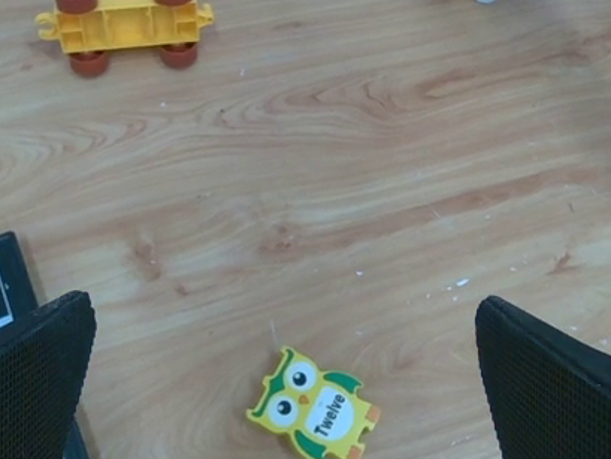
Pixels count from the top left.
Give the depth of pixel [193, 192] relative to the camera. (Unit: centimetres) Approximately 43.7 cm.
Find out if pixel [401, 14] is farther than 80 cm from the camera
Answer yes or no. No.
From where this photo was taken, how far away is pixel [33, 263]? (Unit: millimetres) Approximately 404 mm.
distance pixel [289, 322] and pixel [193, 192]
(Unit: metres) Approximately 0.110 m.
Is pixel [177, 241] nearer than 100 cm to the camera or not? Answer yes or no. Yes.
